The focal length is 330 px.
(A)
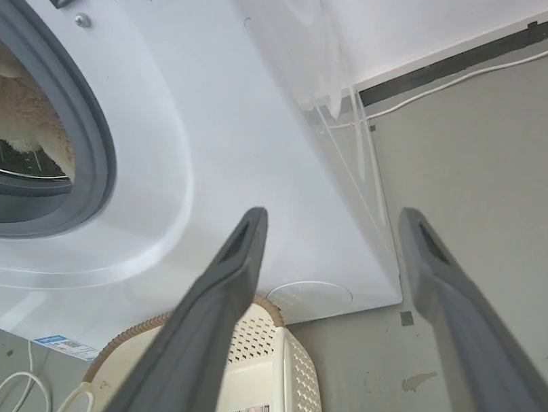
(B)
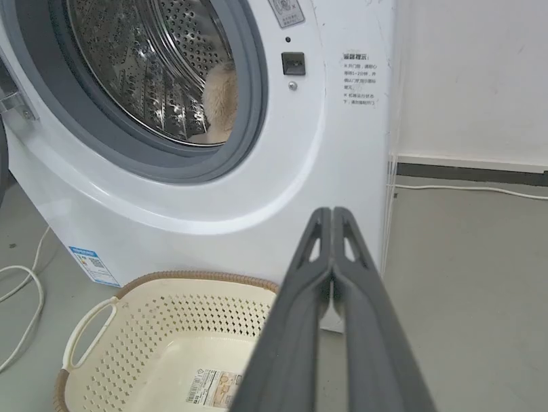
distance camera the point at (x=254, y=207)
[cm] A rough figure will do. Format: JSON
{"result_cm": 47}
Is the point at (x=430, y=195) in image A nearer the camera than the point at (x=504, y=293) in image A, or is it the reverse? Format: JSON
{"result": "point at (x=504, y=293) in image A"}
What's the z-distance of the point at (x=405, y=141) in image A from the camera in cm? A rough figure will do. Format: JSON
{"result_cm": 66}
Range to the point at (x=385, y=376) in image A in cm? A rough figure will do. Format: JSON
{"result_cm": 42}
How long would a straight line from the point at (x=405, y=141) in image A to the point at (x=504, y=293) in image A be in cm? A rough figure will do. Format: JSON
{"result_cm": 36}
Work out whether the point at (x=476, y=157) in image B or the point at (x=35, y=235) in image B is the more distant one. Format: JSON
{"result": "point at (x=35, y=235) in image B"}
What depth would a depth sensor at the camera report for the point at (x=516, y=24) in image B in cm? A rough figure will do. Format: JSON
{"result_cm": 61}
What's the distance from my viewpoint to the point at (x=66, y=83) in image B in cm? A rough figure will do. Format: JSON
{"result_cm": 49}
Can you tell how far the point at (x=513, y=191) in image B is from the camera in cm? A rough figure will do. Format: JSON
{"result_cm": 79}
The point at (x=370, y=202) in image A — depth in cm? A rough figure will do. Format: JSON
{"result_cm": 41}
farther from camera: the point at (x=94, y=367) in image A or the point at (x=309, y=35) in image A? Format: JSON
{"result": "point at (x=94, y=367) in image A"}
